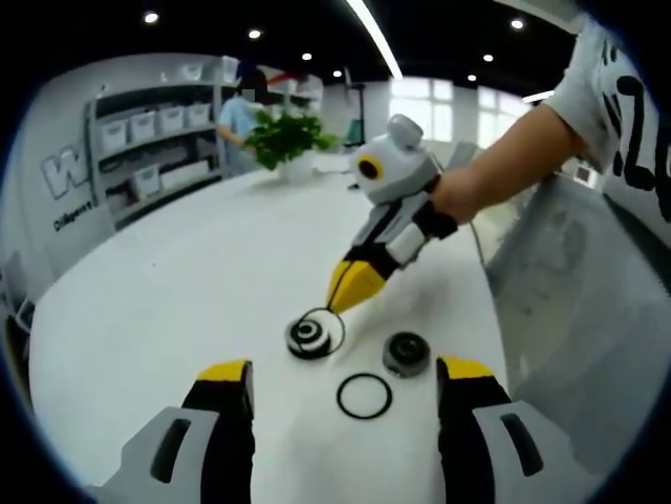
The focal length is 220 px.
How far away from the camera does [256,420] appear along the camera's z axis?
133mm

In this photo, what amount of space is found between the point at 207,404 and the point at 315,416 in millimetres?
109

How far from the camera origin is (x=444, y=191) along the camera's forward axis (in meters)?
0.199

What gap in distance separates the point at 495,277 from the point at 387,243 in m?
0.224

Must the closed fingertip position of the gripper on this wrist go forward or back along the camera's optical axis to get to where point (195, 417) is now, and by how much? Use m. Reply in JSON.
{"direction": "back", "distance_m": 0.065}

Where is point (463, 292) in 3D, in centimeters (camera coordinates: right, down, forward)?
(15.9, 4.4, 25.8)

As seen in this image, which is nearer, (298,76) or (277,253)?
(277,253)

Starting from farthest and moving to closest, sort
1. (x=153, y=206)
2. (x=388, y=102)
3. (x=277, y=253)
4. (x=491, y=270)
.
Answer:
(x=388, y=102) → (x=153, y=206) → (x=277, y=253) → (x=491, y=270)

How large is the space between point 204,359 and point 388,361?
179 mm

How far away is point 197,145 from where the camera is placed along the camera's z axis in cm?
208.5

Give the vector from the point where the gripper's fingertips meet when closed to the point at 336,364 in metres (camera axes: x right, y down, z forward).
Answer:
(-0.009, 0.036, 0.069)

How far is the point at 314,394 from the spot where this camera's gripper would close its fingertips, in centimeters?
7.3

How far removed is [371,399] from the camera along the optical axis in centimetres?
15.3

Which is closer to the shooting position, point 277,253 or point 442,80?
point 277,253

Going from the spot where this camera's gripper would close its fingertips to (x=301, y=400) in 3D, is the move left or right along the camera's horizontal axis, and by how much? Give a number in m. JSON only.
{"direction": "left", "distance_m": 0.036}

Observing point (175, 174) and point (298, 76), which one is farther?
point (298, 76)

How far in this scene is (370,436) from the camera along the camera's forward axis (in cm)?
12.5

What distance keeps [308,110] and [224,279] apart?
14.323 ft

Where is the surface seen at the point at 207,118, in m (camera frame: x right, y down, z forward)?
(-1.375, -1.432, 1.636)

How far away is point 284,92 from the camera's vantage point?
104.62 inches

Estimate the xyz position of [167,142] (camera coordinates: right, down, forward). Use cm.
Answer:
(-181.1, -120.5, 154.5)

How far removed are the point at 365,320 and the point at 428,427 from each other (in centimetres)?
12.9

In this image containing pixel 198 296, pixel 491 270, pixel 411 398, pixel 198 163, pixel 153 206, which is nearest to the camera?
pixel 411 398

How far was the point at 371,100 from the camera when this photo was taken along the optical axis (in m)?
3.857

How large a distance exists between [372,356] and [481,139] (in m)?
5.124

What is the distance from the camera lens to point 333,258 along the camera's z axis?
33.6cm

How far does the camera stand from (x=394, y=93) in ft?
12.074
